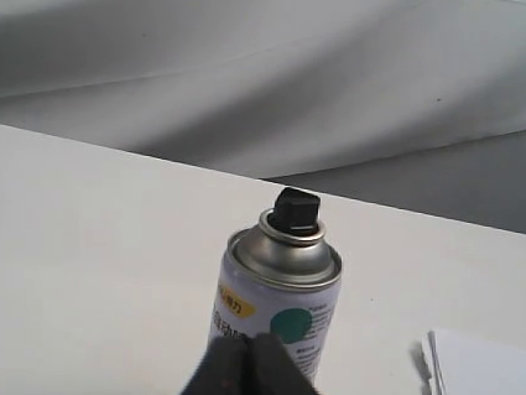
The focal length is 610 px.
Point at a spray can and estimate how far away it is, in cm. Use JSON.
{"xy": [281, 297], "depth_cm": 27.3}
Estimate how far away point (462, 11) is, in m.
0.866
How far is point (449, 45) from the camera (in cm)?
88.6
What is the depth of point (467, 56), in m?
0.890
